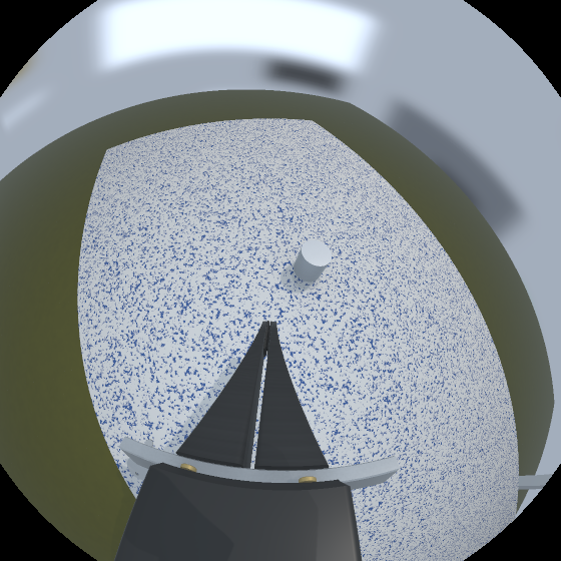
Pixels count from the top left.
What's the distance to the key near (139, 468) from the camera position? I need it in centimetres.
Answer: Roughly 9.7 centimetres
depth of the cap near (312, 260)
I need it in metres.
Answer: Roughly 0.192 metres
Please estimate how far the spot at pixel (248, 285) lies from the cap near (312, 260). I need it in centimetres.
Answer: Roughly 6.6 centimetres
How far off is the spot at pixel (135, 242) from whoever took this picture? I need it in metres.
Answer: Roughly 0.201 metres
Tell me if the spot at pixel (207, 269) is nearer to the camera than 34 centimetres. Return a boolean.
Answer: True
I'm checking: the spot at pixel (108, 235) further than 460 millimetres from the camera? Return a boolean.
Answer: False
